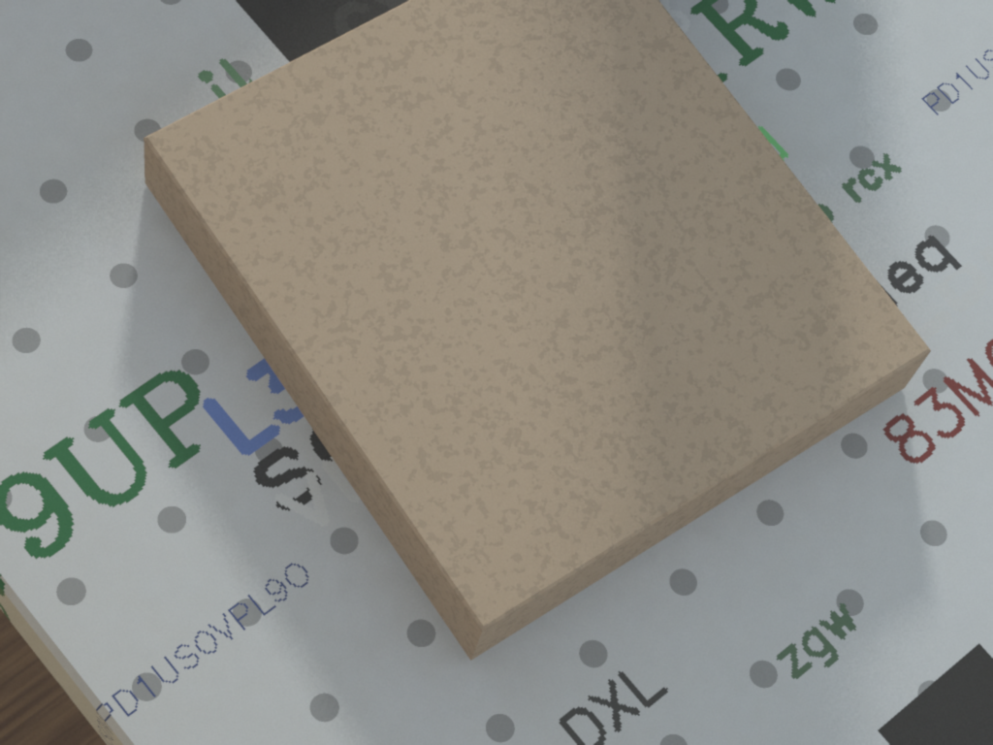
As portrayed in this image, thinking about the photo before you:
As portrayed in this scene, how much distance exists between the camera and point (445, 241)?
0.667m

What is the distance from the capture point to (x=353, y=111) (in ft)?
2.229

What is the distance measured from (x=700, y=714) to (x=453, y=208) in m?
0.156

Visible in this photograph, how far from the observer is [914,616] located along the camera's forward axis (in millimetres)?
671

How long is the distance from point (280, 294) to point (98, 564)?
3.47 inches

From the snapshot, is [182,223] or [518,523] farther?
[182,223]

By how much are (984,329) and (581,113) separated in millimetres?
137

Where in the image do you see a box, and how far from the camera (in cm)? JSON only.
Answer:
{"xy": [528, 286], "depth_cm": 66.4}

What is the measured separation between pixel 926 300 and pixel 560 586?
0.505 feet

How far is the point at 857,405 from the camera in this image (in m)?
0.676

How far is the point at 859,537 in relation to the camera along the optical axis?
678 millimetres

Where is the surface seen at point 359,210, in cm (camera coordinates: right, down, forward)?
(-3.8, -4.5, 66.7)

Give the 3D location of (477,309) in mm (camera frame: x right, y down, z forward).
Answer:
(-5, -17, 660)

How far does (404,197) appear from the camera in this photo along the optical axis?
2.200ft

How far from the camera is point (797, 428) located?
0.657m

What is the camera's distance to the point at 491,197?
2.211 ft

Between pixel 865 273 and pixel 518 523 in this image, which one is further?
pixel 865 273
